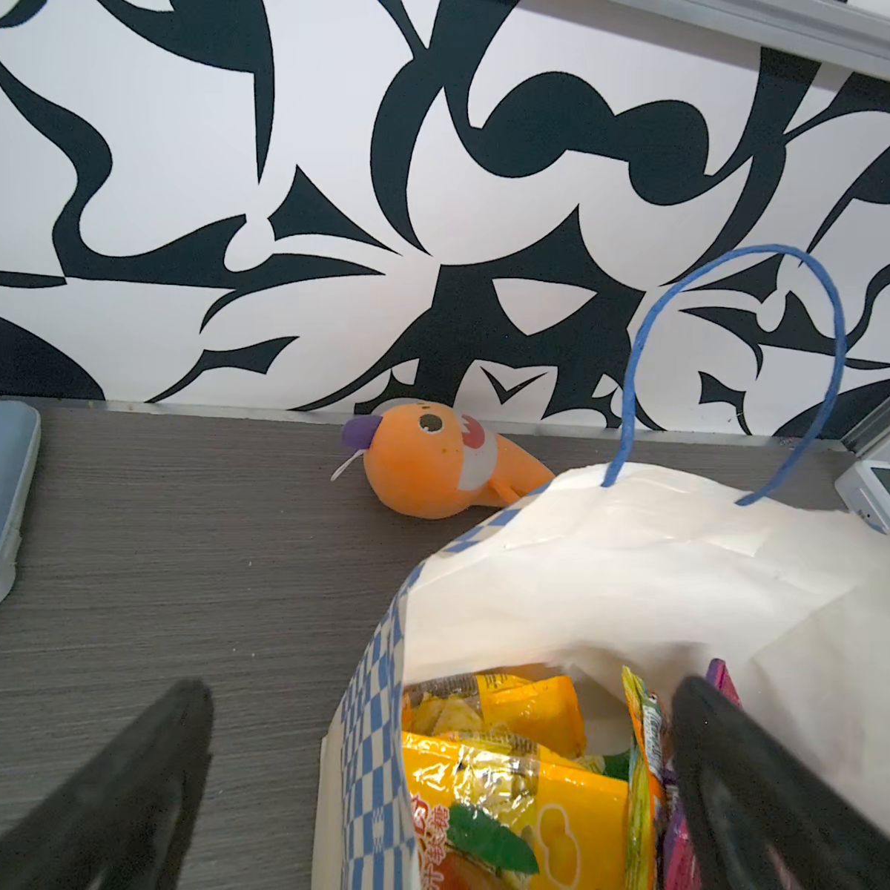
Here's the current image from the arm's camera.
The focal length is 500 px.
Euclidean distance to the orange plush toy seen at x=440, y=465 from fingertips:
33.3 centimeters
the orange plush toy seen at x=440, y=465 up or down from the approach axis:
down
